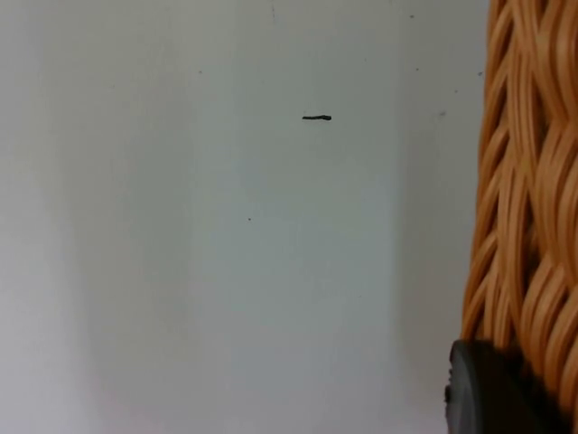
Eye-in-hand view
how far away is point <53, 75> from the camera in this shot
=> 22 cm.
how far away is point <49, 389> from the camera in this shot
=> 24 cm.
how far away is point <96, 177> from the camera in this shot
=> 23 cm.
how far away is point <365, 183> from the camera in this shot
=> 27 cm.
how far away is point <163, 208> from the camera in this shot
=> 24 cm.
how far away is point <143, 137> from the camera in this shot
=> 23 cm.
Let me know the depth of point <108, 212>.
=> 23 cm.
